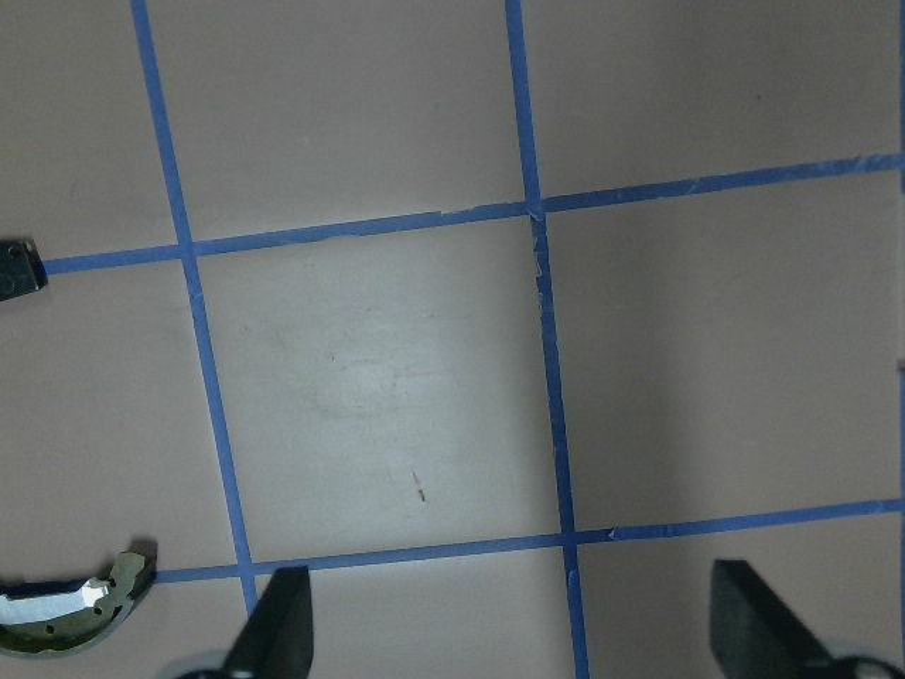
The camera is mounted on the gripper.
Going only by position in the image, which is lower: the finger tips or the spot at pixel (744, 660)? The spot at pixel (744, 660).
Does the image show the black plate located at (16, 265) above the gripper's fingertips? Yes.
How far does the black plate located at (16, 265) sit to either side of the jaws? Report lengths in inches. Left by 12.4 in.
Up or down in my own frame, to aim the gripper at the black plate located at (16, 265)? Up.
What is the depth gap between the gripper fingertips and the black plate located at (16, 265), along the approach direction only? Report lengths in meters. 0.293 m.
